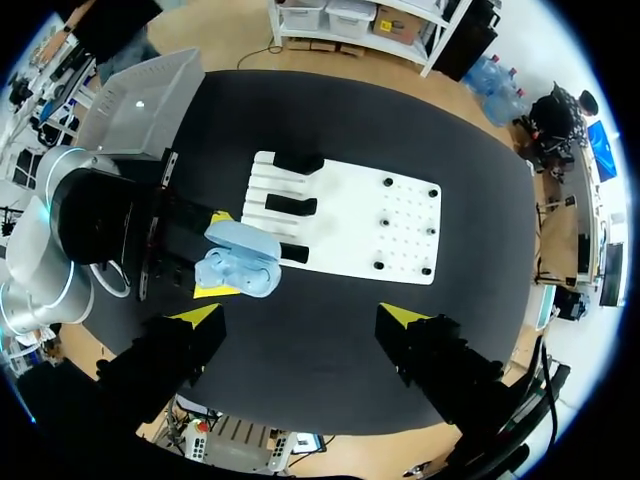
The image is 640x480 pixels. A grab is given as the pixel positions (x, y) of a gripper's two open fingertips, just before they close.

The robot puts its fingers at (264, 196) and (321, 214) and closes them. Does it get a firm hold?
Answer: Yes

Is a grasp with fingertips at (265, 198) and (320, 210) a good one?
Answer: Yes

